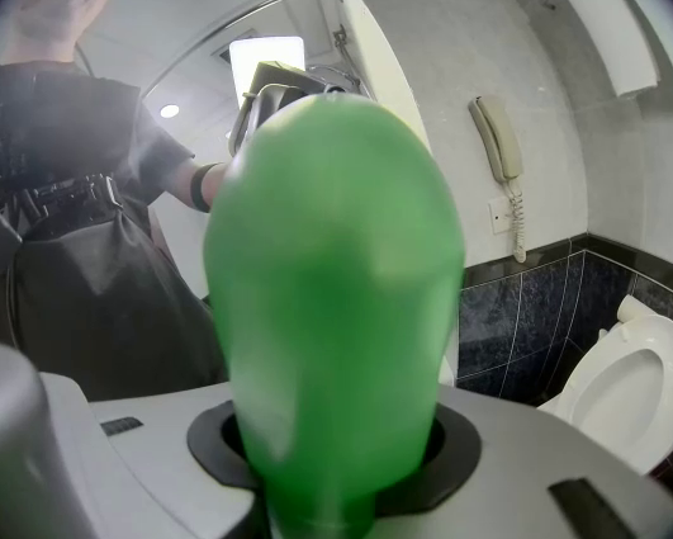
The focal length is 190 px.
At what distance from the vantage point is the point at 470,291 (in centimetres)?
50.0

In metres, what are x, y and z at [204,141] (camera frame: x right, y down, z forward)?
(-1.204, -1.180, 1.361)

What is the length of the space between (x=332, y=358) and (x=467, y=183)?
1.806 ft

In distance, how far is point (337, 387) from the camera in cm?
4.3

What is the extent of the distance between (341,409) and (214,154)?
203.3 centimetres

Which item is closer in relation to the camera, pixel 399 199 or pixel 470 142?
pixel 399 199

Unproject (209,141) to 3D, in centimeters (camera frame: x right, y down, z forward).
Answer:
(-113.9, -116.1, 135.6)

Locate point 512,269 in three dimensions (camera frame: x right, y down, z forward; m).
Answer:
(0.531, -0.003, 0.457)

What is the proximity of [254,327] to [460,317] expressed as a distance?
2.138 feet

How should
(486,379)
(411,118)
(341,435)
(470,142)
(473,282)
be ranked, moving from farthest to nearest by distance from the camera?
(486,379), (473,282), (411,118), (470,142), (341,435)

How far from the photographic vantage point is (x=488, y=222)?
1.400ft

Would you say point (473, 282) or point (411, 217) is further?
point (473, 282)

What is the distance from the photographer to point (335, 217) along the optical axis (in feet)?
0.145

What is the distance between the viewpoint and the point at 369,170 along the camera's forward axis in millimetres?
46

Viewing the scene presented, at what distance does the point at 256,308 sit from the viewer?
0.157 ft

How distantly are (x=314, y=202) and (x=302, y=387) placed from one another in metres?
0.047

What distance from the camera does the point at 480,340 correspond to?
54.8 centimetres

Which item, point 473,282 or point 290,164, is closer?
point 290,164

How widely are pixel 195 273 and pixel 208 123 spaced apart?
1372 mm

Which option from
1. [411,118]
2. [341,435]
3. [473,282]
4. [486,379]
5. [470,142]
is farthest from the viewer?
[486,379]

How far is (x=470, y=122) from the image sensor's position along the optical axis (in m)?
0.354

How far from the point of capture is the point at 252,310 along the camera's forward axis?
4.8 centimetres

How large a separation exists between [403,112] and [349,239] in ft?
2.110
